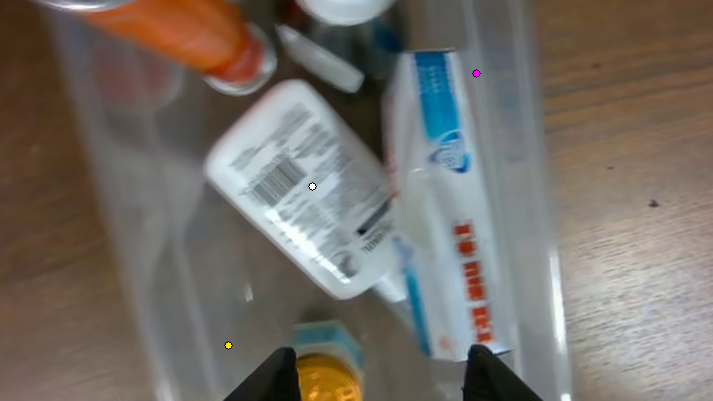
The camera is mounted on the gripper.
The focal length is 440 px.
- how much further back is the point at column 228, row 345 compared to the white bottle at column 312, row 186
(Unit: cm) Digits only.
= 4.3
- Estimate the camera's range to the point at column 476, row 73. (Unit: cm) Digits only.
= 22.9
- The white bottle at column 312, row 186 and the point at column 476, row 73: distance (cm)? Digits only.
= 10.8
